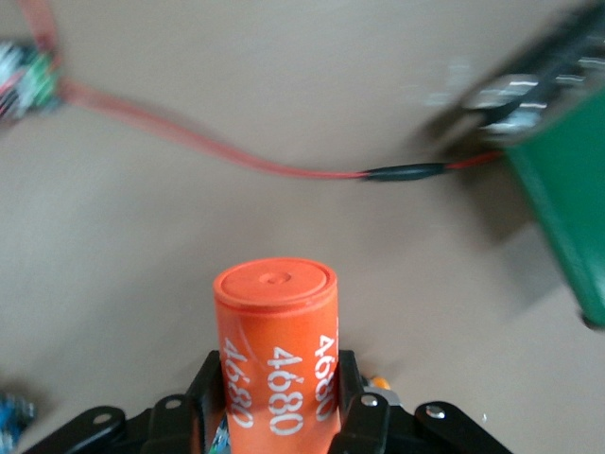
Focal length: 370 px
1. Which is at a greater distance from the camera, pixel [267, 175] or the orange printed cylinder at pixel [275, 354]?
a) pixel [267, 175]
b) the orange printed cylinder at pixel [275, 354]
a) pixel [267, 175]
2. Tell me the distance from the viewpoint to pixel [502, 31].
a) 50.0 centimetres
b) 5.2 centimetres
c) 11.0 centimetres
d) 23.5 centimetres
d) 23.5 centimetres
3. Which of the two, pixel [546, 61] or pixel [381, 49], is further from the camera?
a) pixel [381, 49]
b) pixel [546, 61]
a) pixel [381, 49]
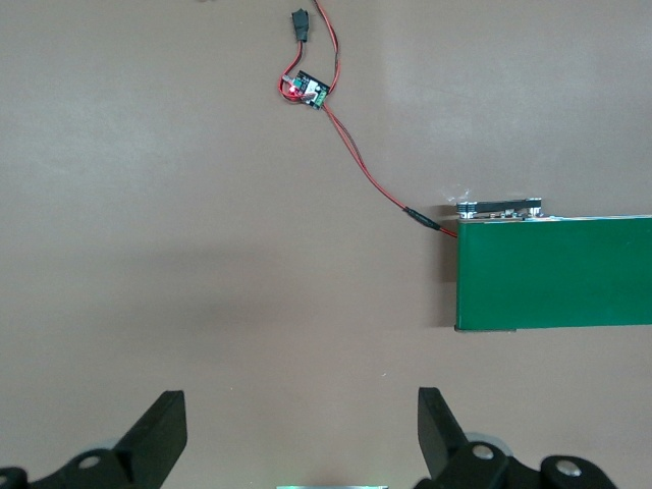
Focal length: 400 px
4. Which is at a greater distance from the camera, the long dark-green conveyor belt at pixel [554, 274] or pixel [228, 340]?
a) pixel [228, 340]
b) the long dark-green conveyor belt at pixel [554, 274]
a) pixel [228, 340]
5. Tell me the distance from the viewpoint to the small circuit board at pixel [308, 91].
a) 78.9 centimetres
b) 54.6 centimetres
b) 54.6 centimetres
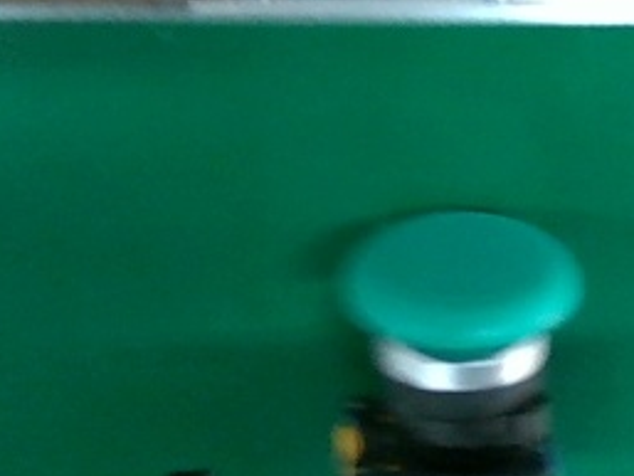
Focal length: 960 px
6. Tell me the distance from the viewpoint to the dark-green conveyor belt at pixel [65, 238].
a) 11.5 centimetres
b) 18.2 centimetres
b) 18.2 centimetres
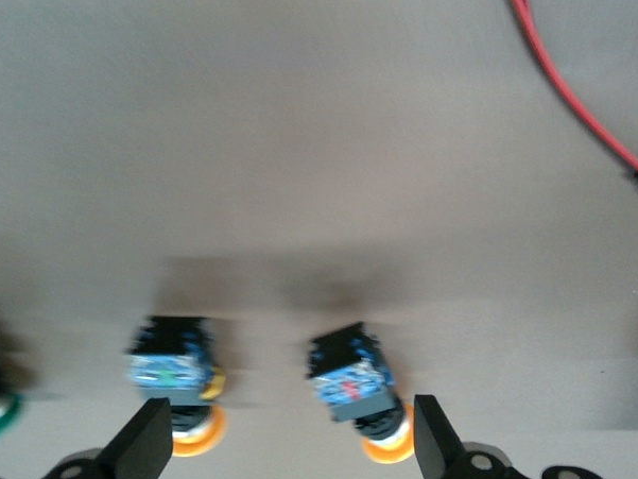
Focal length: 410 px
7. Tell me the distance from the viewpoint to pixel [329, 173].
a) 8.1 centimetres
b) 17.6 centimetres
b) 17.6 centimetres
